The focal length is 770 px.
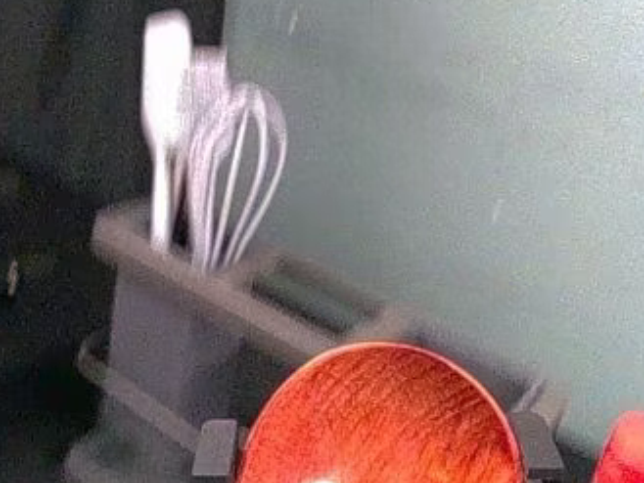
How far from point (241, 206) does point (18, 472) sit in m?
0.66

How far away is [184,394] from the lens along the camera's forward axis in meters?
0.40

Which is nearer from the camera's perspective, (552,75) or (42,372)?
(42,372)

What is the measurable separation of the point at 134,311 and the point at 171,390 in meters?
0.04

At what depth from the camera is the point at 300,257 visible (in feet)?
3.40

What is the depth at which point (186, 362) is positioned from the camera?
388 mm

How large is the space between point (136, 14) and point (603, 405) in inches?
28.15

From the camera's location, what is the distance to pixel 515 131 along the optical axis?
0.83 m

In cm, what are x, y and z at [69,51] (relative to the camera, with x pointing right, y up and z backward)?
(-31.1, 23.4, -92.8)

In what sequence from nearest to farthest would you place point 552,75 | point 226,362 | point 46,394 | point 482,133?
point 226,362 → point 46,394 → point 552,75 → point 482,133

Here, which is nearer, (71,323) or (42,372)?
(42,372)

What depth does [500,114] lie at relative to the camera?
2.742 ft

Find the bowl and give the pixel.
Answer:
(374,482)

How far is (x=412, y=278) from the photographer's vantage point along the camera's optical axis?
95.3 cm

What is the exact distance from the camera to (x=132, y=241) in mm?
377

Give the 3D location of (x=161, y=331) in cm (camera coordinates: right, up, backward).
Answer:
(-7.9, -4.4, -38.6)

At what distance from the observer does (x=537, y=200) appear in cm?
84.1

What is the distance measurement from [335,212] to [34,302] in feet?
1.53
